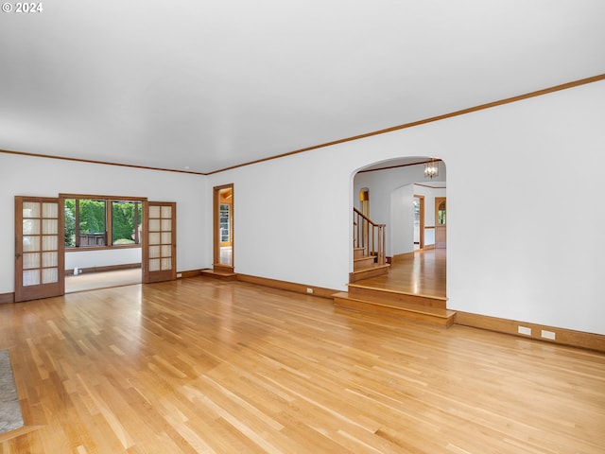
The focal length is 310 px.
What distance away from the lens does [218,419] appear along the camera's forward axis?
7.47 feet

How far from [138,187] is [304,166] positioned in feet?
14.4

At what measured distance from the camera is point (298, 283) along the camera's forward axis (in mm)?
6566

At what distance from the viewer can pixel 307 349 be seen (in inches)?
140

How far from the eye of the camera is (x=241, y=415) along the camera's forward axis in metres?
2.32

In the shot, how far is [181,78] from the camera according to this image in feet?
10.5

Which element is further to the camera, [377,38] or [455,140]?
[455,140]

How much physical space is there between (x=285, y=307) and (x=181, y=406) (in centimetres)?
298

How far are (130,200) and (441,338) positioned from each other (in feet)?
24.0

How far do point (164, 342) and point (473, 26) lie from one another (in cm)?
441

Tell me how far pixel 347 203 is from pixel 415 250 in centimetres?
727

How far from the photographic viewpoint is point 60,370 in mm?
3082

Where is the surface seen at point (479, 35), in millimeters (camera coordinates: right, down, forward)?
(1436, -1551, 2541)

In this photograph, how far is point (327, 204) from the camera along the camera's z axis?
238 inches

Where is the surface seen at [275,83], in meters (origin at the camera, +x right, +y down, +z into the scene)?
(-0.29, -1.54, 3.38)

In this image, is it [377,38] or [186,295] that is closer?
[377,38]

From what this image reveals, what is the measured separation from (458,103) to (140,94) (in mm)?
3874

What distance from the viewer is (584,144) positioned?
3410 millimetres

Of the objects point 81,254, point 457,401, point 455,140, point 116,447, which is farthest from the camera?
point 81,254

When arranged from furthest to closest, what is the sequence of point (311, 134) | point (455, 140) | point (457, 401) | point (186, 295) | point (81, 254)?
1. point (81, 254)
2. point (186, 295)
3. point (311, 134)
4. point (455, 140)
5. point (457, 401)

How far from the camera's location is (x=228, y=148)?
20.1 feet

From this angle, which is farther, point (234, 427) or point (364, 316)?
point (364, 316)

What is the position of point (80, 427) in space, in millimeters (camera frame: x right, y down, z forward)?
(-1560, 1407, 2207)
